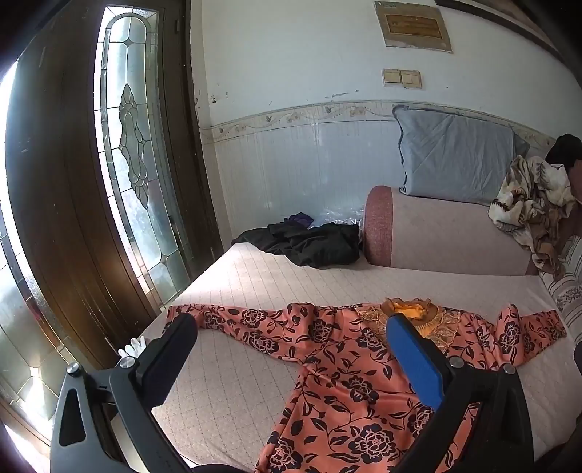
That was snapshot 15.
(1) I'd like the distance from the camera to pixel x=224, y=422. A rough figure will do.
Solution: The distance from the camera to pixel x=224, y=422 is 30 centimeters.
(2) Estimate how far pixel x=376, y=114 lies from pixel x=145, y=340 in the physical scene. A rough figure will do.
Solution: As the crow flies, pixel x=145, y=340 to pixel x=376, y=114 is 117 centimeters.
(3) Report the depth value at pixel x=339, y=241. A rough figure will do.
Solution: Pixel x=339, y=241 appears at a camera distance of 73 centimeters.
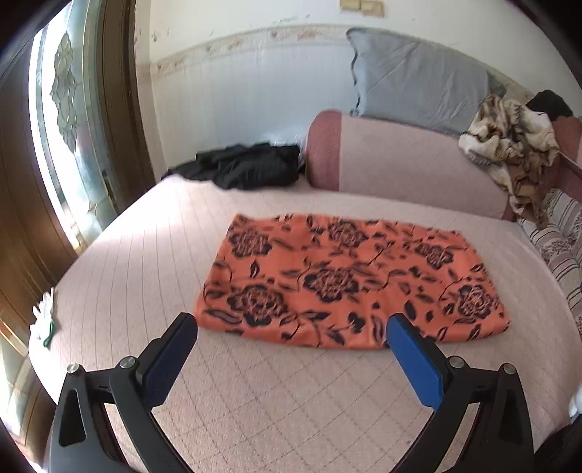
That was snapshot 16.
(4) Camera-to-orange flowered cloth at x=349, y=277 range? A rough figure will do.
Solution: The estimated depth of the orange flowered cloth at x=349, y=277 from the camera is 30 centimeters.
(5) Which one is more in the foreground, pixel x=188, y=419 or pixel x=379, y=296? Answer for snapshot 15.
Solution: Looking at pixel x=188, y=419 and pixel x=379, y=296, what sits nearer the lens is pixel x=188, y=419.
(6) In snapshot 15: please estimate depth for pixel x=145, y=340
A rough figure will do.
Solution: Seen from the camera, pixel x=145, y=340 lies at a depth of 48 centimeters.
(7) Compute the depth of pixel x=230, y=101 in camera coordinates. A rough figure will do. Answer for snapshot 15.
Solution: The camera depth at pixel x=230, y=101 is 98 centimeters.
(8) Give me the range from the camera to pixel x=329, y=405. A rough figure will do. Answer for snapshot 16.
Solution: The z-distance from the camera to pixel x=329, y=405 is 19 centimeters.
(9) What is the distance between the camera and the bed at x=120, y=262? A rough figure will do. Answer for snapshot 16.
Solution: The camera sees the bed at x=120, y=262 at a depth of 36 centimeters.
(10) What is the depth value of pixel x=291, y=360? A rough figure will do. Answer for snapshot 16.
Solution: The z-distance from the camera to pixel x=291, y=360 is 23 centimeters.
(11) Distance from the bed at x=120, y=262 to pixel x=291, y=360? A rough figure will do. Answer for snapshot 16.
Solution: A straight line from pixel x=291, y=360 to the bed at x=120, y=262 would be 39 centimeters long.
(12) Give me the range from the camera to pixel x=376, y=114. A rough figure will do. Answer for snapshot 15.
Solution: Looking through the camera, pixel x=376, y=114 is about 78 centimeters away.
